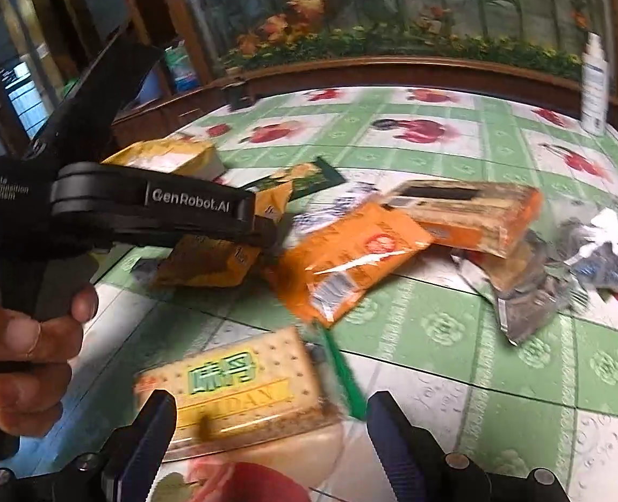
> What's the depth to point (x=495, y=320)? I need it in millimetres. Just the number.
159
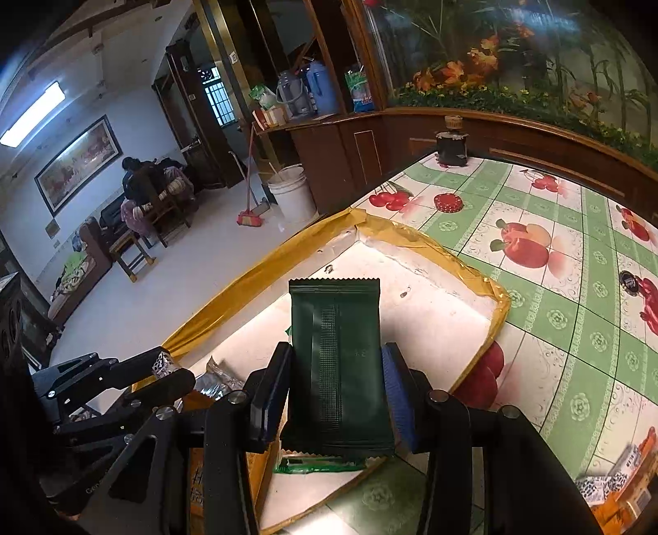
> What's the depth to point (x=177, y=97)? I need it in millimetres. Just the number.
2813
